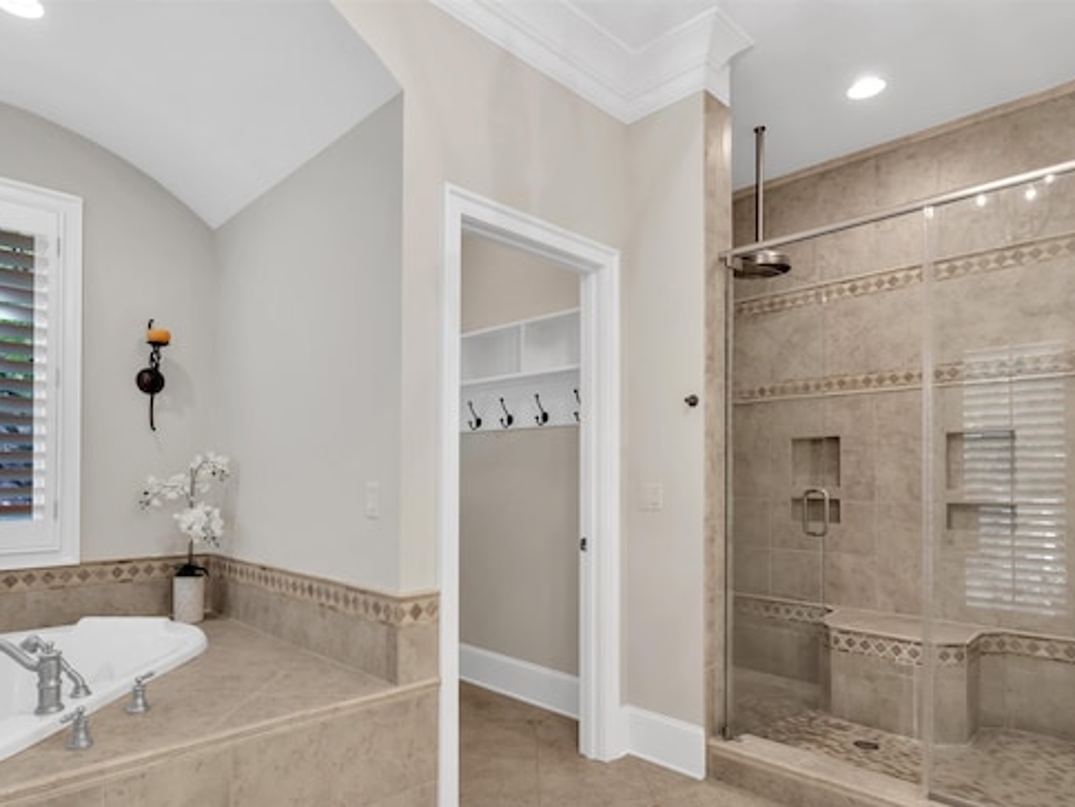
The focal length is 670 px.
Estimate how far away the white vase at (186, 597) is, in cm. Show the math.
Edges: (188, 575), (188, 624)
Actual size ≈ 20.7 cm
Size in pixels = 624 − 575 = 49 px
Depth = focal length × actual size ÷ size in pixels = 670 × 20.7 ÷ 49 = 283.0 cm
